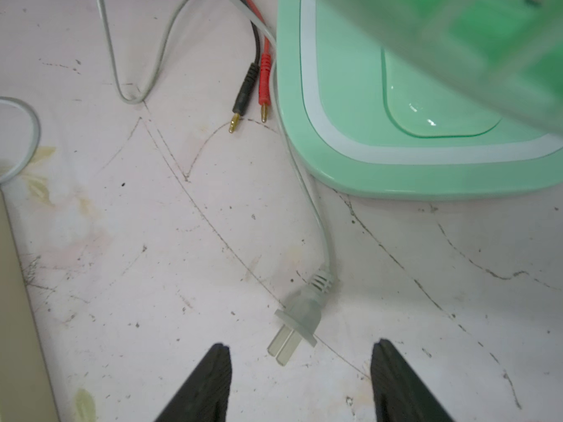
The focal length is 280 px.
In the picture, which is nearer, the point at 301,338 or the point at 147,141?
the point at 301,338

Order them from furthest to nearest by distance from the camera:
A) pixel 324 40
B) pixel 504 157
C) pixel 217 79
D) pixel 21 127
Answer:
pixel 21 127 > pixel 217 79 > pixel 324 40 > pixel 504 157

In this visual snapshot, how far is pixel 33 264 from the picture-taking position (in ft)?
0.669

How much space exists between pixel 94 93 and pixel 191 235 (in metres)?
0.126

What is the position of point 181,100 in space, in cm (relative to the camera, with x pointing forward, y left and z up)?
(20.0, 7.0, 7.3)

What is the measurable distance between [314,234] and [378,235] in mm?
39

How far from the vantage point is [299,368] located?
17.0 cm

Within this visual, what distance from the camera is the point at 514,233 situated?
15.8cm

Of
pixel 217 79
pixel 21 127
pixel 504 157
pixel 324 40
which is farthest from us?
pixel 21 127

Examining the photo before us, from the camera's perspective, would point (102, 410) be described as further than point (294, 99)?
Yes

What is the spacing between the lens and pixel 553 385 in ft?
0.483

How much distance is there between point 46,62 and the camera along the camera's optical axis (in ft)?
0.724

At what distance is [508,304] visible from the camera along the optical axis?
15.4 cm

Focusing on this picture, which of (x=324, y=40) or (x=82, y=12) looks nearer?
(x=324, y=40)

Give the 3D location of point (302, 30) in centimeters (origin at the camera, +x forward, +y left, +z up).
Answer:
(16.9, -1.4, 10.6)

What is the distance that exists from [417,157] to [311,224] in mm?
72

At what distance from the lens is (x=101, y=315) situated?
0.192m

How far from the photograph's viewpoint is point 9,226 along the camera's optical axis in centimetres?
20.8

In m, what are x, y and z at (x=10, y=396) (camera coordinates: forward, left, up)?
(0.172, 0.152, -0.097)

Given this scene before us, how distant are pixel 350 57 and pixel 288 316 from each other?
0.483 ft

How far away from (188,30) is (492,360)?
0.280 metres

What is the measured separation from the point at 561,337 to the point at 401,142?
0.440ft

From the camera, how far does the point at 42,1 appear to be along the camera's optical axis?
0.228 meters
